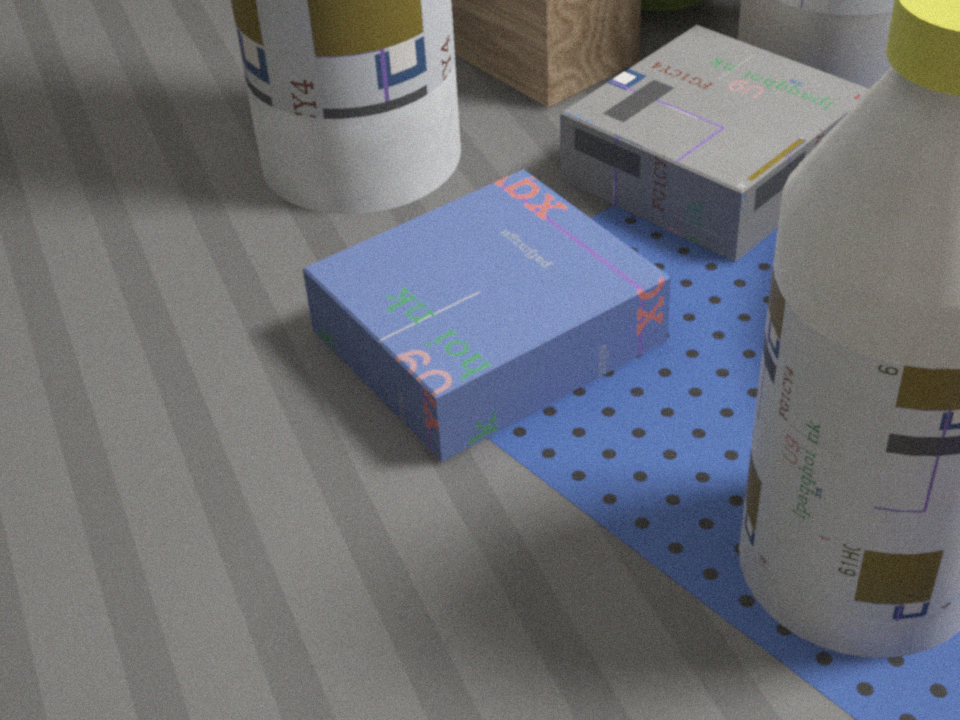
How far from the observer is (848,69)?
521mm

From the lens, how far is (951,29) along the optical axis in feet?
0.817

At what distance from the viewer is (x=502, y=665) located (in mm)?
348

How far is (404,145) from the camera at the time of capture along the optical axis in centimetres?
48.4

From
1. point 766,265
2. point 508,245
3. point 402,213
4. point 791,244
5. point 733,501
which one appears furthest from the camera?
point 402,213

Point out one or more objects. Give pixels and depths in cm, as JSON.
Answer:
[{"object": "box", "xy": [486, 310], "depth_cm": 41.0}]

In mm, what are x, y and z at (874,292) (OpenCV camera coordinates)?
(78, -13, 273)

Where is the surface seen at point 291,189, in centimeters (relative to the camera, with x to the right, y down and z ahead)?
(-6.8, -6.2, 49.9)

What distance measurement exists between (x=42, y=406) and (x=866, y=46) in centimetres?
32.2

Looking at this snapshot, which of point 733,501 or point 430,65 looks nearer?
point 733,501

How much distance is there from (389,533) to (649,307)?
10.7 centimetres

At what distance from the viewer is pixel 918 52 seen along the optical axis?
25.7 cm

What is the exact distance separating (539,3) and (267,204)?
0.126 m

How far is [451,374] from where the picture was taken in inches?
15.35

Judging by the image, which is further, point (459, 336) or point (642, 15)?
point (642, 15)

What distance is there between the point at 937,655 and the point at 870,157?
140 millimetres

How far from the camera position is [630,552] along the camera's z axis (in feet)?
1.226

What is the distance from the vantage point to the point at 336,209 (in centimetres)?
49.6
